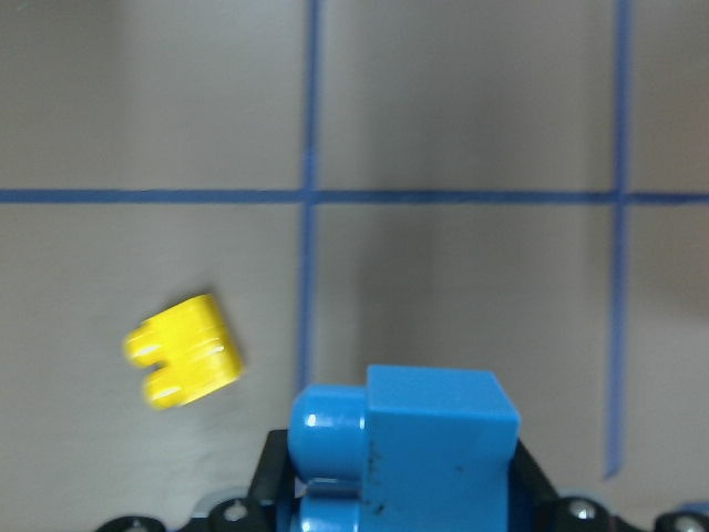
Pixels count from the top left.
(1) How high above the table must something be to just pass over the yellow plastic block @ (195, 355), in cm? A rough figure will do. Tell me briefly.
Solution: Its top is 3 centimetres up.
